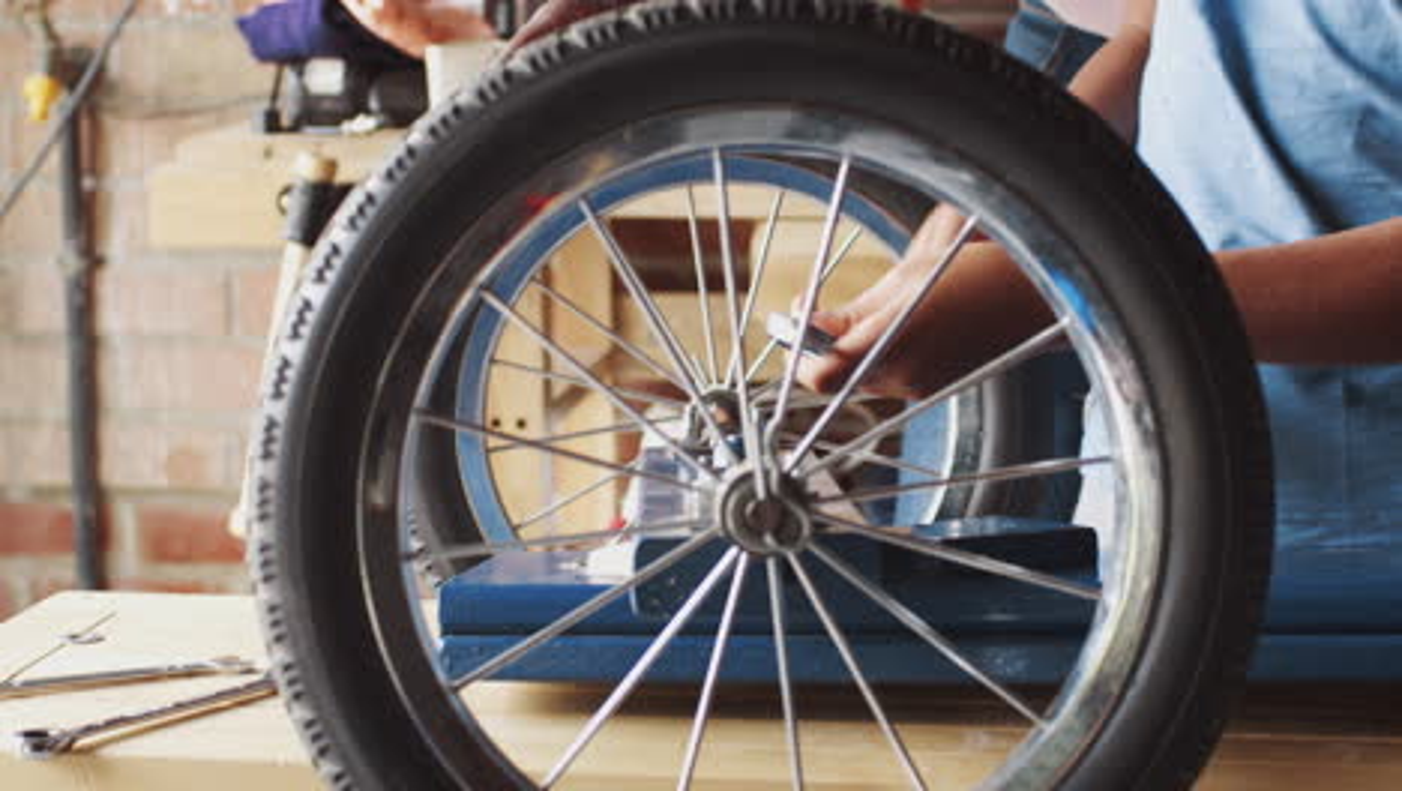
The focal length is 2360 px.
Q: What's the difference between how far the wrench on workbench at (142, 720) is and how far the wheel hub at (765, 513) is from the camera, in inches? Digits only.
A: 6.5
Q: What's the difference between how far the wheel spoke at (738, 331) is and how far the spot at (1199, 283) is from the camera, in inches? Digits only.
A: 5.5
Q: Say the depth of the spot at (369, 546). Give it in inches. Digits only.
A: 30.2
Q: What's the depth of the spot at (468, 211) in this frame, in inches? Digits only.
A: 29.7
Q: Quick one: depth of the spot at (1151, 546), in inches? Digits only.
A: 30.2
